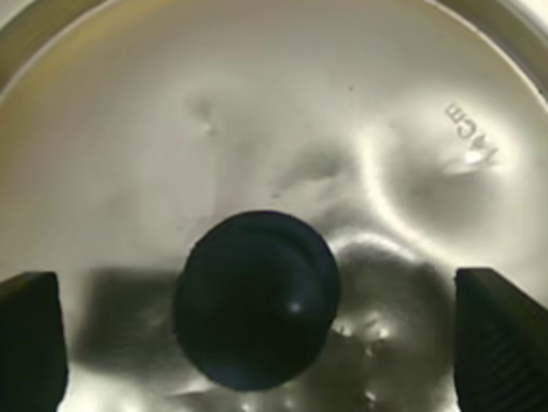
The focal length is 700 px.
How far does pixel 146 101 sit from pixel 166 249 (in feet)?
0.09

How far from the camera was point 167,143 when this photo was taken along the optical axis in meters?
0.14

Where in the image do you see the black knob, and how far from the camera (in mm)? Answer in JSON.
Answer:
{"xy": [257, 299], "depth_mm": 105}

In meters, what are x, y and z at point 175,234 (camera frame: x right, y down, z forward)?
(-0.018, 0.005, 0.132)

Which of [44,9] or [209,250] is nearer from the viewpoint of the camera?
[209,250]

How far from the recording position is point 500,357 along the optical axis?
3.75 inches

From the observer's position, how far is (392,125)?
0.438ft

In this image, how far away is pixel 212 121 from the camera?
13.4 cm

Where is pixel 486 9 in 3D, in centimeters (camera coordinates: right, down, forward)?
(4.2, -3.9, 13.3)

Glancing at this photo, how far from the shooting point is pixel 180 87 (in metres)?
0.14

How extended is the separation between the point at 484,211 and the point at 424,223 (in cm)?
1.2

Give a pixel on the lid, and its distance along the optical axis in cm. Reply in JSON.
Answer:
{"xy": [286, 94], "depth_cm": 13.4}

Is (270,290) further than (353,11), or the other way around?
(353,11)

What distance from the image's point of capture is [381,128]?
0.437 ft

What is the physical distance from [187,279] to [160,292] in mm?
26

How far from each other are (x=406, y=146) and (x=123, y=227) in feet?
0.18

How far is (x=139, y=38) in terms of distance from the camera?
0.454 ft

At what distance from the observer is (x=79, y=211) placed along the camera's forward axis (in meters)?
0.14
